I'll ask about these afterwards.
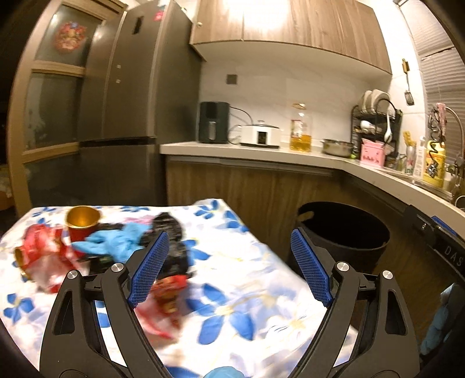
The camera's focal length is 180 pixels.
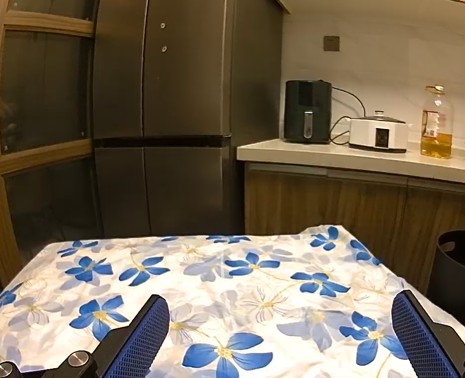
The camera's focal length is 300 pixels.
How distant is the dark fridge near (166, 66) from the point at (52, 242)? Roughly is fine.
In the real scene, the point at (52, 242) and the dark fridge near (166, 66) are separated by 0.95 m, point to point.
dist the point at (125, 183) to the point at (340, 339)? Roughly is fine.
The segment joining the point at (125, 183) and the point at (340, 339) has a length of 1.16 m.
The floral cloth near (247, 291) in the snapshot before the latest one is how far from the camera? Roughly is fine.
The range from the camera to the floral cloth near (247, 291) in the snapshot before the latest one is 0.23 m.
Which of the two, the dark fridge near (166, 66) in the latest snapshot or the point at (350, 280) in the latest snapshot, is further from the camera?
Between the dark fridge near (166, 66) in the latest snapshot and the point at (350, 280) in the latest snapshot, the object deeper in the scene is the dark fridge near (166, 66) in the latest snapshot.
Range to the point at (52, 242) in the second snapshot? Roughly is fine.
The camera sees the point at (52, 242) in the second snapshot at a depth of 1.25 m.
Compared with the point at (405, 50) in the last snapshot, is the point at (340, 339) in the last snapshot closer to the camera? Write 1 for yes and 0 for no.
1
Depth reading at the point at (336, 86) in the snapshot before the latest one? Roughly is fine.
The distance from the camera to the point at (336, 86) in the snapshot before the latest one comes out to 1.13 m.
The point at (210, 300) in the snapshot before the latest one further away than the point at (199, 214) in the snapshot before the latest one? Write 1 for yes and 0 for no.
0
